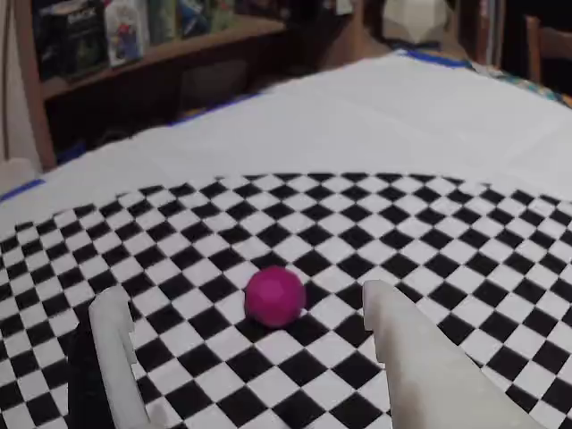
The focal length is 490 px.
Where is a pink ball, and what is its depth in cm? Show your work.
Pixel: (274, 299)
Edge pixels: (250, 282), (300, 311)
Size in pixels = sqrt((300 - 250)^2 + (311 - 282)^2) = 58 px
Actual size: about 3.2 cm
Depth = focal length * actual size / size in pixels = 490 * 3.2 / 58 = 27.0 cm
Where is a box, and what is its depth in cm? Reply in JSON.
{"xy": [126, 15], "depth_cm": 75.5}
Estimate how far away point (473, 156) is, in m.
0.44
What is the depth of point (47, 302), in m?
0.28
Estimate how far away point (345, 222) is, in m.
0.35
